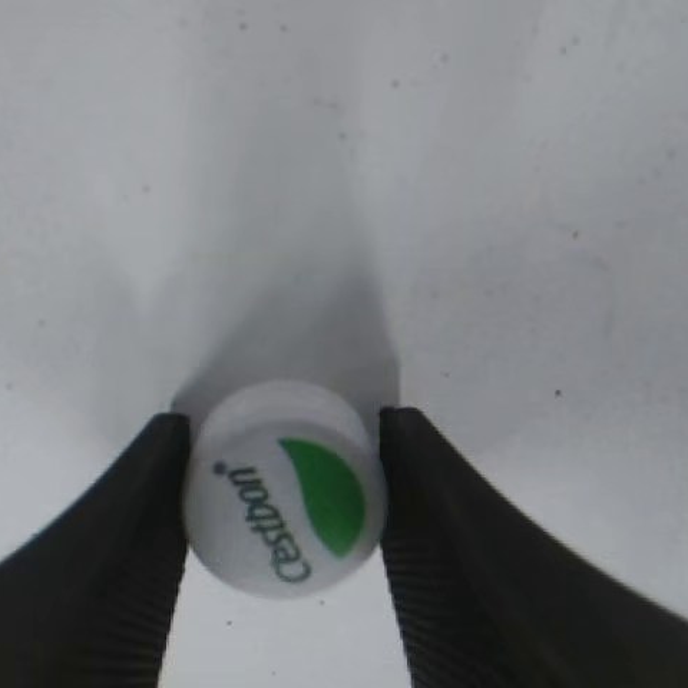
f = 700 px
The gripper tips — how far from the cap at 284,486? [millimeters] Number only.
17
